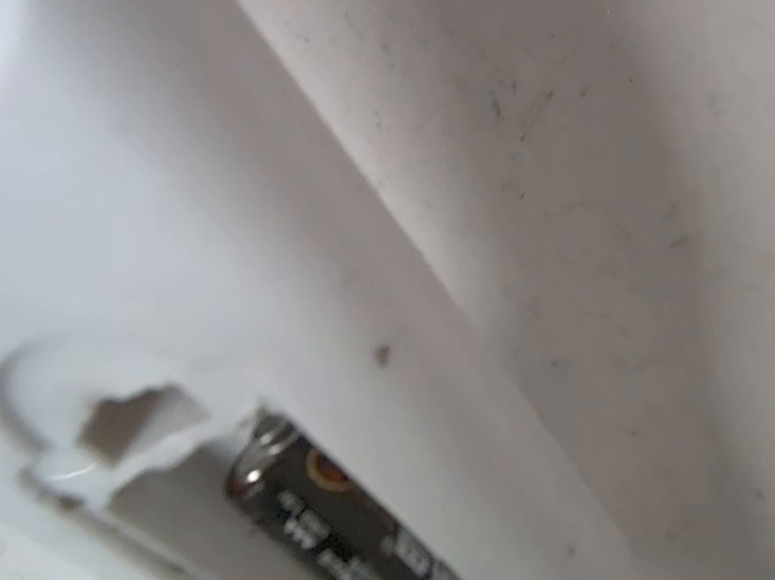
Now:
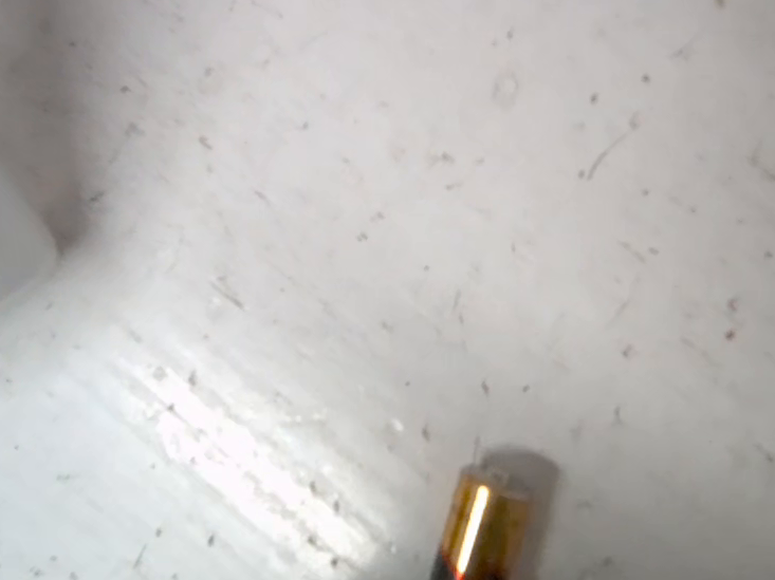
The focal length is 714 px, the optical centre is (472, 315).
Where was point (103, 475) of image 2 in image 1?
out of view
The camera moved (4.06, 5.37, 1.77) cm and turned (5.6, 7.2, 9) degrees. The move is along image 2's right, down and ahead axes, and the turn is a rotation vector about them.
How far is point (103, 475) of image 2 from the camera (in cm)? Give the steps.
Same point in image 1: out of view, so can't triangulate
Depth by eye ≈ 10.9 cm
